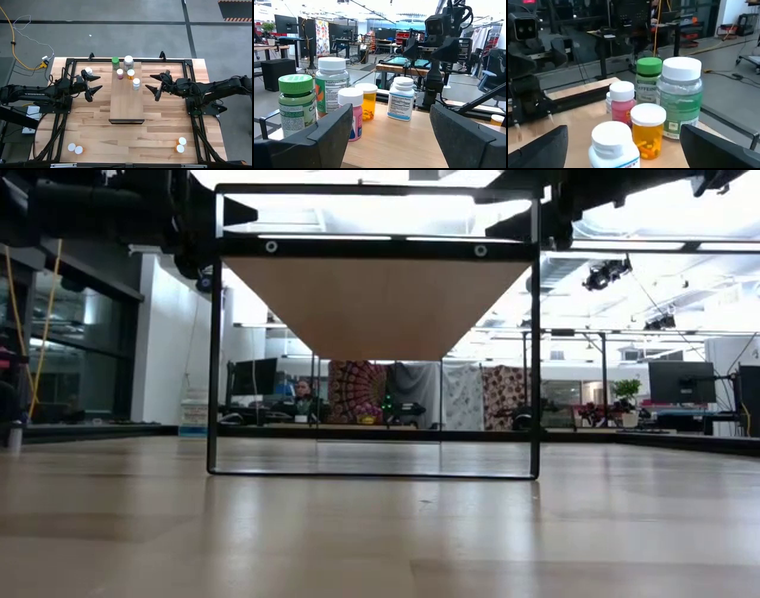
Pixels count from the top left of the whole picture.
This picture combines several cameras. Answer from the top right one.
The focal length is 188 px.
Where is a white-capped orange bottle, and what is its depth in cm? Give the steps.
Location: (647, 130)
Endpoints: (646, 103), (654, 158)
Size in the image = sqrt((654 - 646)^2 + (158 - 103)^2) = 56 px
Physical size ≈ 7.6 cm
Distance from the camera = focal length * physical size / size in the image = 188 * 7.6 / 56 = 25.5 cm
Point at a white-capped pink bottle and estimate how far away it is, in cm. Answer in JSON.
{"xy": [621, 104], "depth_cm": 28.6}
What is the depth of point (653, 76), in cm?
32.2
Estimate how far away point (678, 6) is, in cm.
370.2
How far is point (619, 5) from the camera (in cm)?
214.0
